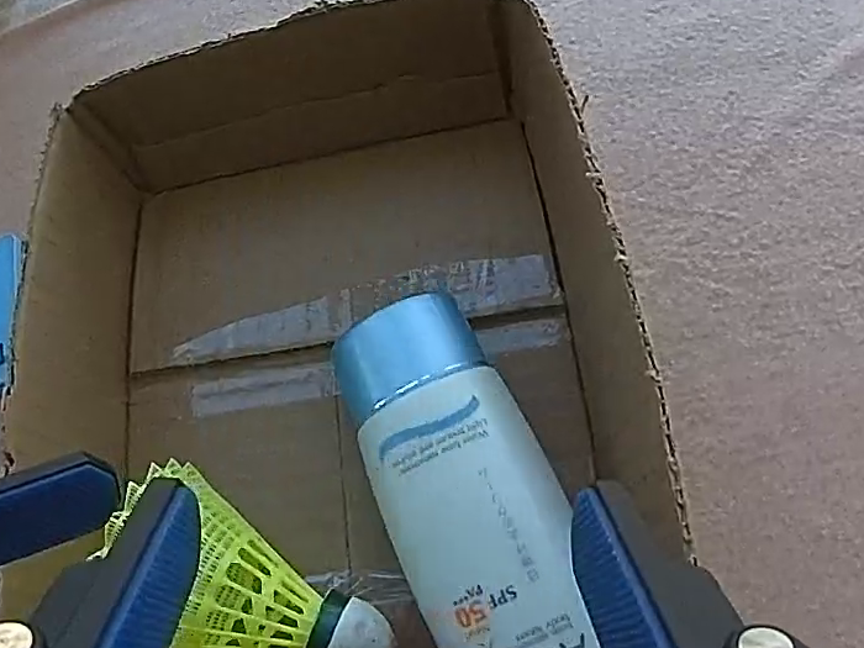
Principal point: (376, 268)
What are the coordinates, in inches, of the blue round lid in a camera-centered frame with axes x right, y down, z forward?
(0.4, 0.5, 8.5)
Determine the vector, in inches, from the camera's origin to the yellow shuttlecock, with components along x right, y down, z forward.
(-1.3, 3.2, 7.3)
